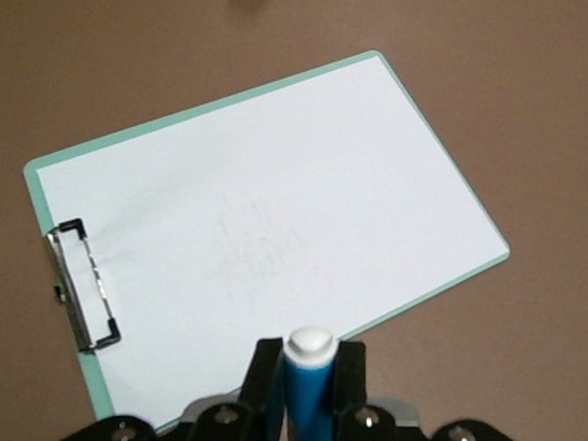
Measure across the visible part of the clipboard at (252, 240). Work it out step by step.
Physical size ~ 30.6 cm
Opposite edges: (66, 303), (459, 172)
Size in the image = sqrt((459 - 66)**2 + (303 - 172)**2) = 414 px
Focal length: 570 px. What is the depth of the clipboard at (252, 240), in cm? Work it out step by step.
Depth = focal length * physical size / size in the image = 570 * 30.6 / 414 = 42.1 cm
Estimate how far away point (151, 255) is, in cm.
40.3
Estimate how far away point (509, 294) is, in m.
0.427
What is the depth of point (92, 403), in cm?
35.3
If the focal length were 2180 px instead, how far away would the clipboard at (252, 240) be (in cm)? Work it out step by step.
Depth = focal length * physical size / size in the image = 2180 * 30.6 / 414 = 161.1 cm
